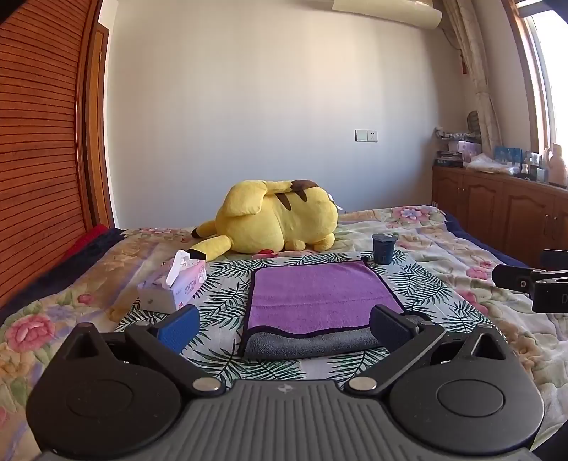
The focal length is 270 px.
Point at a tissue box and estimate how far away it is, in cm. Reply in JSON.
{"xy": [174, 287], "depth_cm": 43.9}
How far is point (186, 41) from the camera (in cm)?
133.8
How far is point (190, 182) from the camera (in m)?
1.694
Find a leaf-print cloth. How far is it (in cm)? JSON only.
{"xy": [221, 297], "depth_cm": 51.1}
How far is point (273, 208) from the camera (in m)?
0.791
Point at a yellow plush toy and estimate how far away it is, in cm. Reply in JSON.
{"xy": [277, 222], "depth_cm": 78.5}
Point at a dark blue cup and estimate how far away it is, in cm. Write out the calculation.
Pixel: (383, 249)
Edges: (383, 264), (385, 233)
Apparent size = √((385 - 383)² + (264 - 233)²) = 31 px
Physical size ≈ 7.8 cm
Depth = focal length × physical size / apparent size = 270 × 7.8 / 31 = 67.9 cm
